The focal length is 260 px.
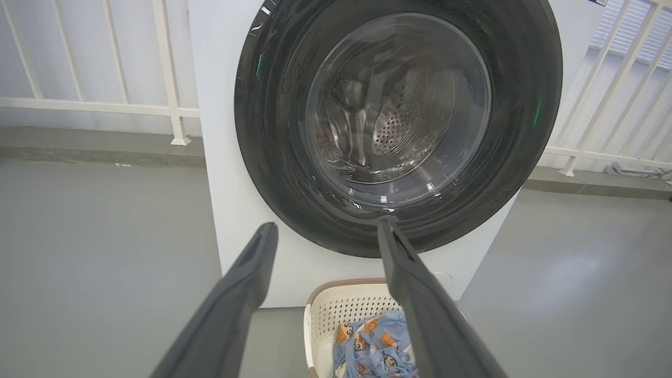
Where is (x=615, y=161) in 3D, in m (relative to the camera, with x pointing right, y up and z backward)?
(1.434, 0.097, -1.255)

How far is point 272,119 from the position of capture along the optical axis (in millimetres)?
325

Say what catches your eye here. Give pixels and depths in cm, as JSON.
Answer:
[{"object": "low kerb", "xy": [94, 149], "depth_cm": 86.9}, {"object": "white railing", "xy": [105, 107], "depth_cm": 87.8}]

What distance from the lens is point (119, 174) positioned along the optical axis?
33.38 inches

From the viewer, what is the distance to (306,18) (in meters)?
0.275

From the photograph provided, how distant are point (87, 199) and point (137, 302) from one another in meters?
0.434

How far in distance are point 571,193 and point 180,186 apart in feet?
5.615

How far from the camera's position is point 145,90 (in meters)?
0.881

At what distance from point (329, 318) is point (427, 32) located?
1.674 feet

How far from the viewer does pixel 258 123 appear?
31.8 centimetres

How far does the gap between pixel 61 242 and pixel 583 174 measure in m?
2.048

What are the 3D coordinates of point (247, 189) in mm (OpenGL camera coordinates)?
(-132, -12, -387)

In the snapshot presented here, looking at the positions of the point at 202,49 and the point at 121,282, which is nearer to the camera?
the point at 202,49

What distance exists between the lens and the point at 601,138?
1.186m

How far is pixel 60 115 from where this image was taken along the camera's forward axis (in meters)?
0.913

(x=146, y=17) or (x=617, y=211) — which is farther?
(x=617, y=211)

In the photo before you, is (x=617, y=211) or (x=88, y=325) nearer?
(x=88, y=325)

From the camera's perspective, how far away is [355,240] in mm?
438
